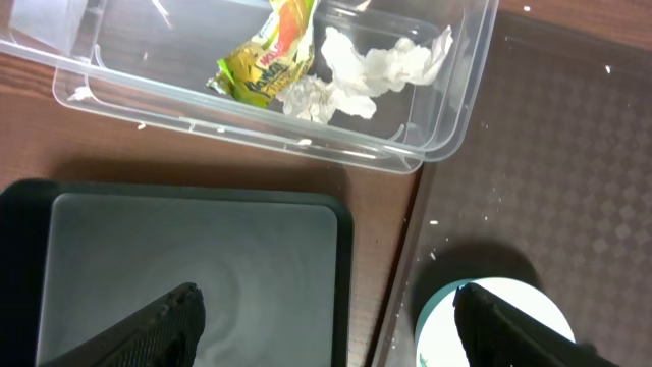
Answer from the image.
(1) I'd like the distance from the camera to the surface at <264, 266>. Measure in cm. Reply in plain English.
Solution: From where the picture was taken, the surface at <264, 266> is about 28.6 cm away.
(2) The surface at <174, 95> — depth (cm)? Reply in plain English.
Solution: In camera coordinates, the surface at <174, 95> has a depth of 19.7 cm.
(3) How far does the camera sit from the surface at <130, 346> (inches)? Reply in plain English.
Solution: From the viewpoint of this photo, the surface at <130, 346> is 2.5 in away.
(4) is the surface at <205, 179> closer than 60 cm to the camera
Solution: Yes.
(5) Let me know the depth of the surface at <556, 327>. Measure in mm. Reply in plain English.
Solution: The depth of the surface at <556, 327> is 246 mm.
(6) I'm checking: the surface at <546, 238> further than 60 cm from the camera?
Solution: No.
